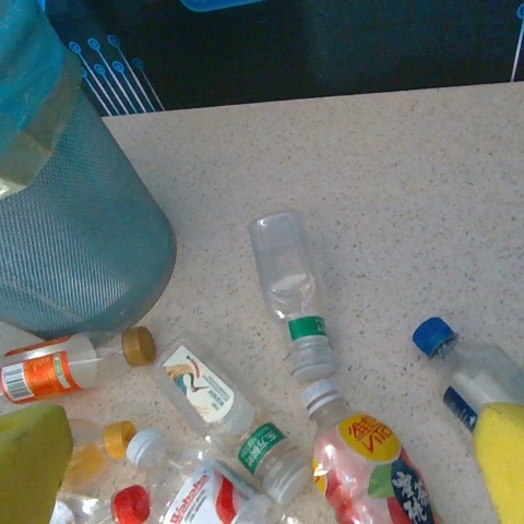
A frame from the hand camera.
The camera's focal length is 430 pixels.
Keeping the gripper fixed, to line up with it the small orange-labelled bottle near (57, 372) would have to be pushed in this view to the right.
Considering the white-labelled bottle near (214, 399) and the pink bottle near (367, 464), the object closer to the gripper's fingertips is the pink bottle.
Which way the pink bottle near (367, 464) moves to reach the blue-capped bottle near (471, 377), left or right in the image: right.
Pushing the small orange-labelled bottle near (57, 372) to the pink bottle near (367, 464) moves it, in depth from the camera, closer
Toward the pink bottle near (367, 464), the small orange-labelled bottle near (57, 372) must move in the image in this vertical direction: down.
